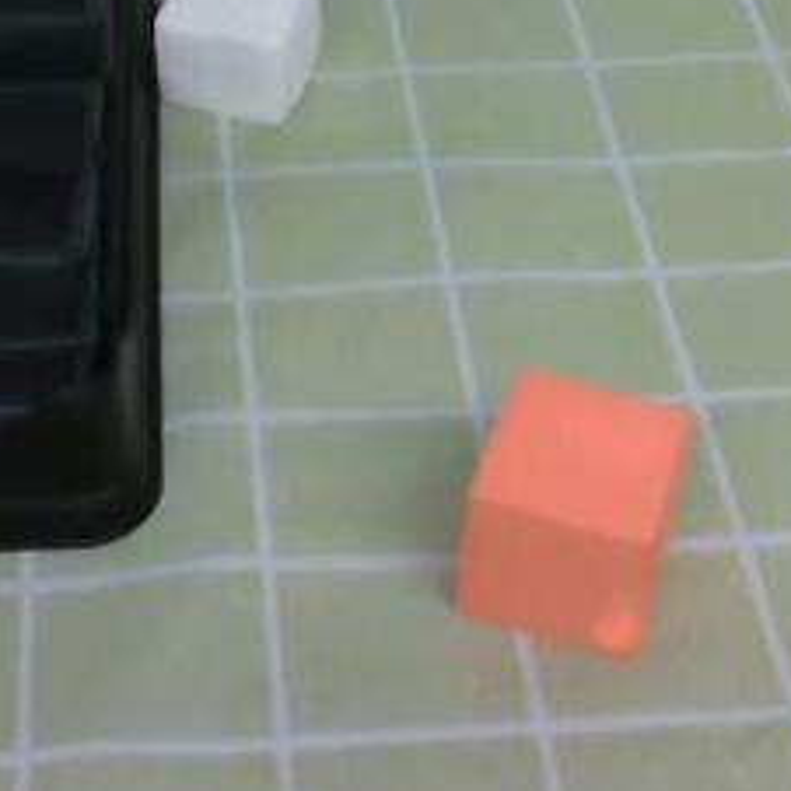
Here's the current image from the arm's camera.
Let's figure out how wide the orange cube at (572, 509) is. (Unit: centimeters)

3.5 centimetres

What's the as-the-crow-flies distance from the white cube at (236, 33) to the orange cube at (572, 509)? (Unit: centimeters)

16.5 centimetres

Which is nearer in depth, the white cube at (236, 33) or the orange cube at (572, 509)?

the orange cube

